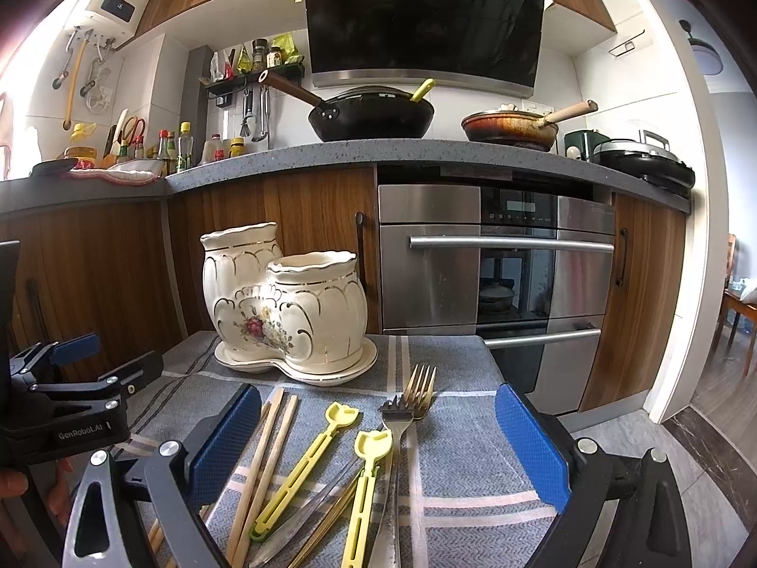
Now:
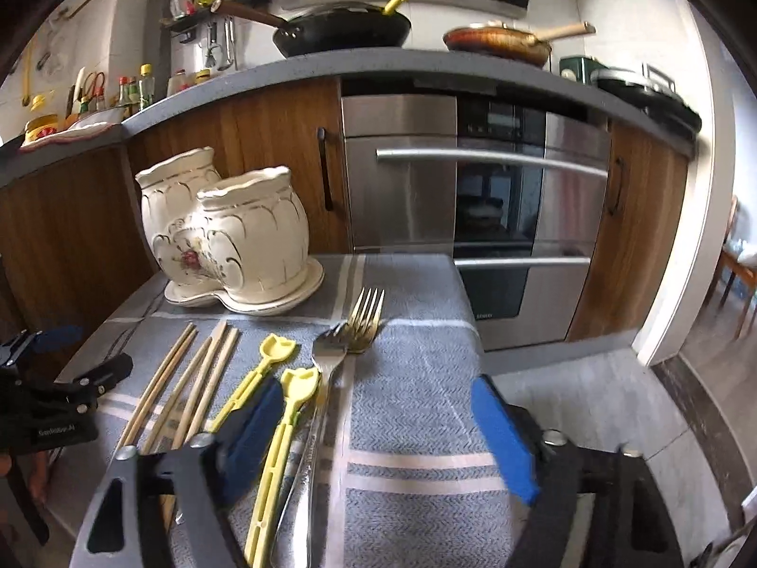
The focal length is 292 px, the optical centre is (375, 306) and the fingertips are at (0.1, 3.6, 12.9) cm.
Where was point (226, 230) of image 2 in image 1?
[301, 304]
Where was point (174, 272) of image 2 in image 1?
[232, 336]
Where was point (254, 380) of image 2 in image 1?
[324, 441]
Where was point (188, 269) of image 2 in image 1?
[249, 335]
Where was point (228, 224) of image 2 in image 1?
[303, 300]
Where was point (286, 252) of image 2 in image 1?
[352, 330]
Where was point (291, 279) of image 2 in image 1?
[352, 354]
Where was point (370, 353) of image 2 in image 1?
[427, 420]
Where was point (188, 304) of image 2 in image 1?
[241, 368]
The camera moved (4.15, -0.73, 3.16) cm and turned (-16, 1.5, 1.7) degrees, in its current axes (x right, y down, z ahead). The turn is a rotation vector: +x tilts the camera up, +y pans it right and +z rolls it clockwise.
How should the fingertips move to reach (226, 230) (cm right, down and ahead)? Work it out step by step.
Same point in image 1: (301, 304)
Lens distortion: too large to triangulate
Estimated depth ≈ 18.5 cm
Right of the camera ≈ -10.7 cm
Down from the camera ≈ -5.4 cm
Offset = (right, down, depth) − fingertips = (-10.7, -5.4, 18.5) − (0.1, 3.6, 12.9) = (-10.8, -9.0, 5.6) cm
Is that point where the fingertips would close? no
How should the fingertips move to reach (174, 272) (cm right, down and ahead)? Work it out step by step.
Same point in image 1: (232, 336)
Lens distortion: too large to triangulate
Estimated depth ≈ 22.6 cm
Right of the camera ≈ -18.9 cm
Down from the camera ≈ -3.2 cm
Offset = (right, down, depth) − fingertips = (-18.9, -3.2, 22.6) − (0.1, 3.6, 12.9) = (-19.0, -6.8, 9.7) cm
Is that point where the fingertips would close? no
